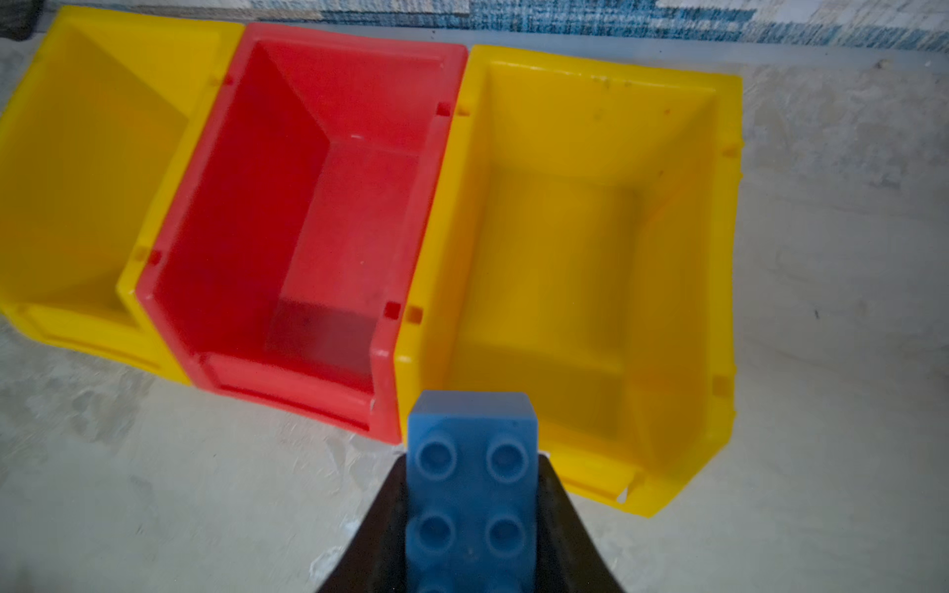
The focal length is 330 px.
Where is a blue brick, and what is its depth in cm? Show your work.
Pixel: (472, 431)
Endpoints: (408, 491), (535, 492)
Size in the image = √((535 − 408)² + (492 − 491)²) = 127 px
True size ≈ 2.9 cm
Distance from the camera = focal length × true size ÷ size in the image = 330 × 2.9 ÷ 127 = 7.5 cm
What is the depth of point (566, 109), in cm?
16.4
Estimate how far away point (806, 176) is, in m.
0.21
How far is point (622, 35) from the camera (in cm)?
26.8
